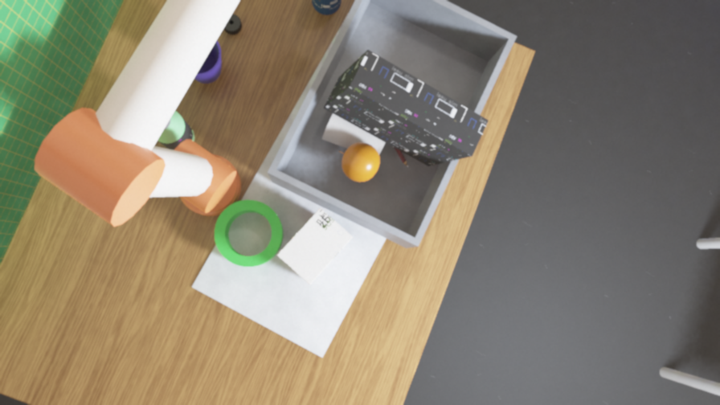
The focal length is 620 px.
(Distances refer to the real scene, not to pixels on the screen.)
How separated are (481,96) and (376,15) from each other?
26.2 centimetres

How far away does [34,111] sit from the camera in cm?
118.1

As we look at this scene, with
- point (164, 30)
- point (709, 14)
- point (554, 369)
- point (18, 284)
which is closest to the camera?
point (164, 30)

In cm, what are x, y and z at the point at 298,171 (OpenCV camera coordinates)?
(-10.7, -5.4, 108.1)

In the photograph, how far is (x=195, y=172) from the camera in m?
0.81

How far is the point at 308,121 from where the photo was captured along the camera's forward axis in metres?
1.09

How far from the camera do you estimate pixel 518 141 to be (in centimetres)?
176.5

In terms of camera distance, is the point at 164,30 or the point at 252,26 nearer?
the point at 164,30

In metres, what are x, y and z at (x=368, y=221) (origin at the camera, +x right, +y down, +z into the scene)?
(0.013, 0.029, 0.965)

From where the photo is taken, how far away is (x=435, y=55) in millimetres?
1121

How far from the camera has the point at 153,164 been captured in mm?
575

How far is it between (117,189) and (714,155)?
1775mm

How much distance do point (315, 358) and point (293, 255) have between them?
0.793ft

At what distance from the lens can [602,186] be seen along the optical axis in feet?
5.82

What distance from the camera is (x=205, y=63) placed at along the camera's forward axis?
1.09 m

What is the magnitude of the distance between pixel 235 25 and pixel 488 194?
922 millimetres

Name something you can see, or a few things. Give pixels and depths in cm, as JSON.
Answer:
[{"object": "box", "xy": [405, 112], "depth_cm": 87.1}, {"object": "gear", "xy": [233, 25], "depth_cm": 108.2}]

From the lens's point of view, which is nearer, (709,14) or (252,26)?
(252,26)
